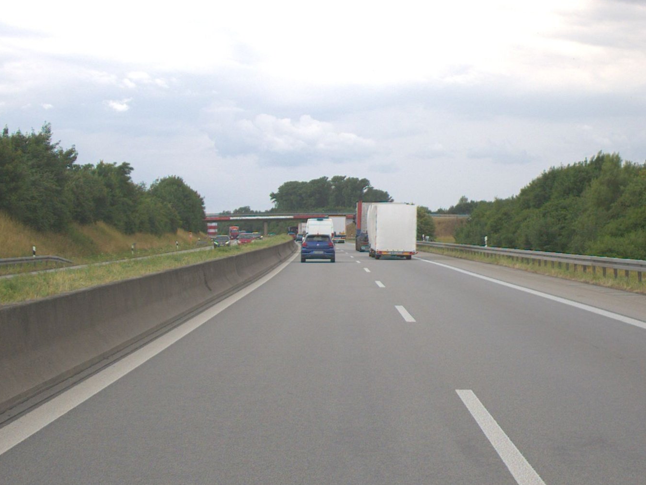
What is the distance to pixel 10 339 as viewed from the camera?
47.8 ft

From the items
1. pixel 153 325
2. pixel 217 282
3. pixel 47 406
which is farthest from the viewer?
pixel 217 282

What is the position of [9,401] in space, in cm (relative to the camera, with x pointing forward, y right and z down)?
(1367, -258, 130)

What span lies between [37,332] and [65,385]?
2.11ft

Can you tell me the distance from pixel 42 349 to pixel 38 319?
31cm

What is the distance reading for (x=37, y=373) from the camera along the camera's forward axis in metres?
15.3

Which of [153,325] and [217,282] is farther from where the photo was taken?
[217,282]

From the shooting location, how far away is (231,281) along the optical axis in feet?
129

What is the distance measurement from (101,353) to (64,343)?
56.1 inches

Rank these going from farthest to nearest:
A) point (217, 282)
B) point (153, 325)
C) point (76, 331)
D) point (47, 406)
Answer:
1. point (217, 282)
2. point (153, 325)
3. point (76, 331)
4. point (47, 406)

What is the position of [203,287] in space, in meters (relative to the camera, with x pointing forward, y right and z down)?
(32.49, -2.34, 0.88)

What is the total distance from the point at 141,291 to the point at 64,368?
7.22 meters

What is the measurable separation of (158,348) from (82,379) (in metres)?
4.45

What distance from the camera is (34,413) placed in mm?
13790

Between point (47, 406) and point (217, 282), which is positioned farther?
point (217, 282)

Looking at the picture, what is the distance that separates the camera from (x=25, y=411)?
13.9 m

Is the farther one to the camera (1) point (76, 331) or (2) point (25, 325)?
(1) point (76, 331)

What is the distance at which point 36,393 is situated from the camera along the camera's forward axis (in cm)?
1465

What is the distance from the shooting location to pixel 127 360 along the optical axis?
63.2 ft

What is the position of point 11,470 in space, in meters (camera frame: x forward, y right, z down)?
(10.54, -1.98, 1.44)

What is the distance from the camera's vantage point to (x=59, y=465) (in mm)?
10788

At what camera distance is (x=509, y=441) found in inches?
471

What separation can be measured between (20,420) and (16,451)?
1917 mm
